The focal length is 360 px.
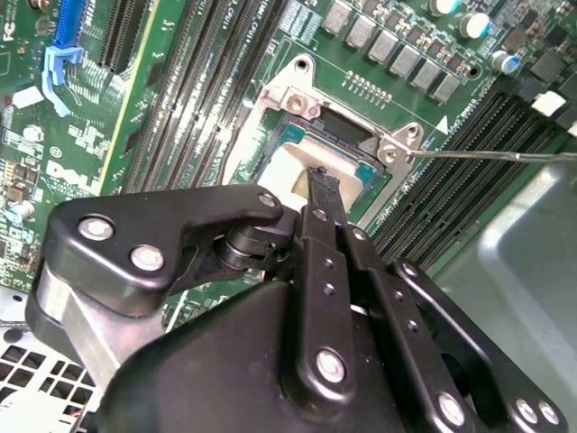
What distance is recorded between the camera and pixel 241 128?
0.511 feet

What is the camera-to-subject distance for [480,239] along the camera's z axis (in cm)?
18.2

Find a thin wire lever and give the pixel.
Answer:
(487, 156)

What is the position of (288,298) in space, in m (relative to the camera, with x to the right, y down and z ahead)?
(0.000, 0.020, 0.085)

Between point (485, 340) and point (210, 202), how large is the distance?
89 millimetres

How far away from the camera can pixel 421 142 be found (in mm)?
159

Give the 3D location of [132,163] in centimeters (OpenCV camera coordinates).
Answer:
(-7.1, -2.3, 16.2)

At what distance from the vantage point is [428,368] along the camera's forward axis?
7.5cm

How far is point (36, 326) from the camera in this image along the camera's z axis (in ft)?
0.258

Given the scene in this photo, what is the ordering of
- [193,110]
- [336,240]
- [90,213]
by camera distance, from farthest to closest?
[193,110], [336,240], [90,213]

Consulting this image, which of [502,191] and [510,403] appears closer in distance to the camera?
[510,403]

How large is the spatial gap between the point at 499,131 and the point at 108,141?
0.173m

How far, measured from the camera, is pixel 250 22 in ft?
0.443

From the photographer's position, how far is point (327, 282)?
0.284ft

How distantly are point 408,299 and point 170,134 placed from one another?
118 millimetres

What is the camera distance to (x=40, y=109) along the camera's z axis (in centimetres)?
15.5

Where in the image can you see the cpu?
[290, 164]

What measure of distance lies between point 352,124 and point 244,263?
0.261 ft

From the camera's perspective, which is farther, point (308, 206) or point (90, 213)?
point (308, 206)
